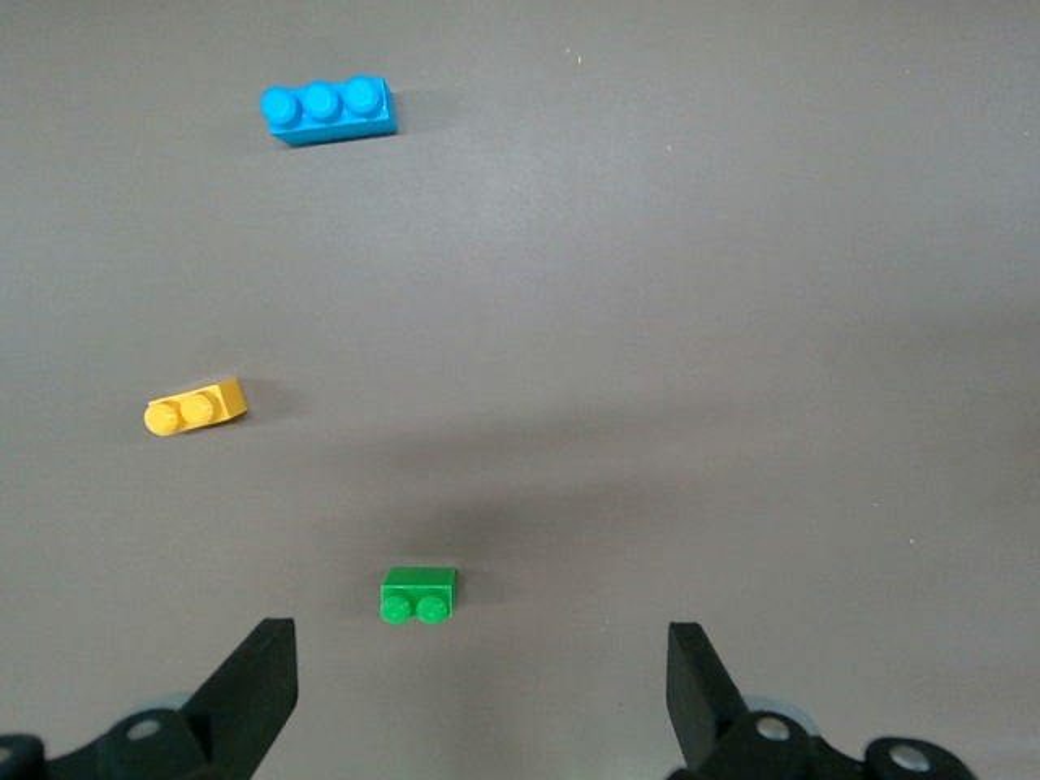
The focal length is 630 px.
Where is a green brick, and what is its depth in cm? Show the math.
Pixel: (420, 593)
Edge pixels: (381, 595), (454, 595)
Span in the image = 454 - 381 = 73 px
Physical span ≈ 6.4 cm
Distance from the camera = focal length × physical span / span in the image = 630 × 6.4 / 73 = 55.2 cm
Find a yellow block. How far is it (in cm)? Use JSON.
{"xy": [212, 405], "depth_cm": 51.8}
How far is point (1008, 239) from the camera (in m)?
0.552
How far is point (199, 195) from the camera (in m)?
0.530
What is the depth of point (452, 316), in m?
0.554
